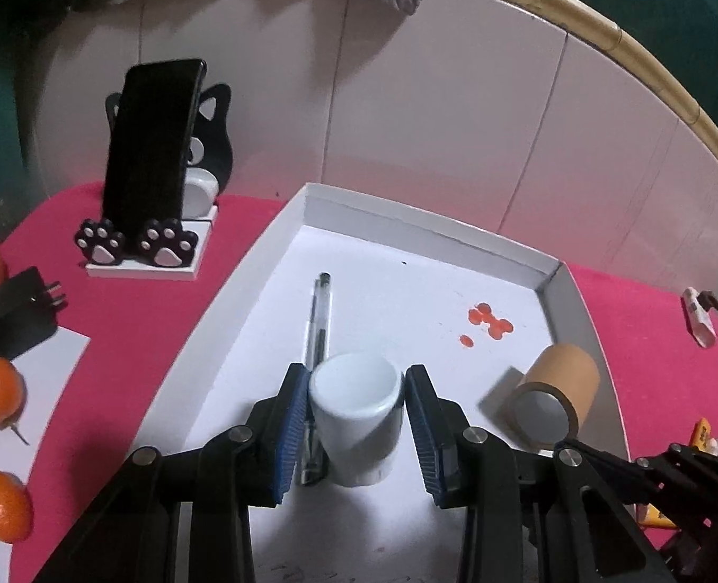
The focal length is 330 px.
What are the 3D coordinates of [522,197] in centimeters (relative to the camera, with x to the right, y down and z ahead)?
(17.1, -9.9, 30.2)

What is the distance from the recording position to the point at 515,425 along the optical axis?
0.572 feet

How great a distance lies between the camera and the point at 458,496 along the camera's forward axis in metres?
0.063

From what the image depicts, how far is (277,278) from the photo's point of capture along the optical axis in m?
0.234

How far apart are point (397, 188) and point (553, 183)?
169 mm

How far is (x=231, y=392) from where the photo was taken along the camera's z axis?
0.164 metres

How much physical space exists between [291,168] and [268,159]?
0.024 meters

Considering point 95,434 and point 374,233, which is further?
point 374,233

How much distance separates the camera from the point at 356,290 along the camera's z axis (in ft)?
0.791

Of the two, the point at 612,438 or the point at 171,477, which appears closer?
the point at 171,477

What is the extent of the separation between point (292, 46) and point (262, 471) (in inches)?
11.37

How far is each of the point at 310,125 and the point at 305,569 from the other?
315 millimetres

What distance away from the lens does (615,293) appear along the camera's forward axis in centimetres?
32.3

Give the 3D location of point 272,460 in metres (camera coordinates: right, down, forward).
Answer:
(-0.021, 0.041, 0.069)

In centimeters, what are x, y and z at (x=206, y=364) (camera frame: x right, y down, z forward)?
(-8.0, 3.8, 15.6)

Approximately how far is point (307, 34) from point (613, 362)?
39.9 cm

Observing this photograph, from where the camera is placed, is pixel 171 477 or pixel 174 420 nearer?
pixel 171 477

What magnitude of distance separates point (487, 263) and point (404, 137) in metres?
0.138

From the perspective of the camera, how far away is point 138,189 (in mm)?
194

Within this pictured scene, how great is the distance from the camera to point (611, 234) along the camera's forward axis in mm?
318

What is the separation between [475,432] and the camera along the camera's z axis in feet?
0.252

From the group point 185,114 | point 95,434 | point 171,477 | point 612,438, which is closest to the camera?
point 171,477

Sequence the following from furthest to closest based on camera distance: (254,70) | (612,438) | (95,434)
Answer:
(254,70), (612,438), (95,434)
